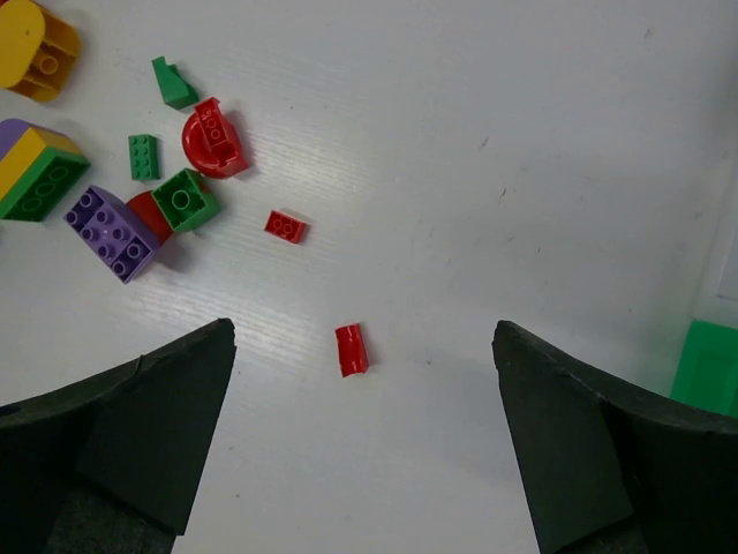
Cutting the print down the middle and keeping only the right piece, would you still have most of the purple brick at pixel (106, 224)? no
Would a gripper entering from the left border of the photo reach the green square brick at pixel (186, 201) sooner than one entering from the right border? yes
